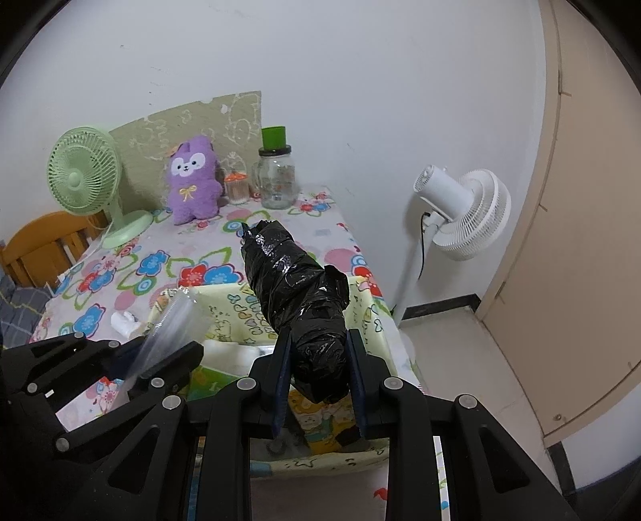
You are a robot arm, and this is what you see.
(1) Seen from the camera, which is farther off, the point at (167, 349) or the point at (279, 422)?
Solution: The point at (167, 349)
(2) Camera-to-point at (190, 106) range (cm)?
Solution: 46.2cm
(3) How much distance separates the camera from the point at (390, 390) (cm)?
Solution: 7.3cm
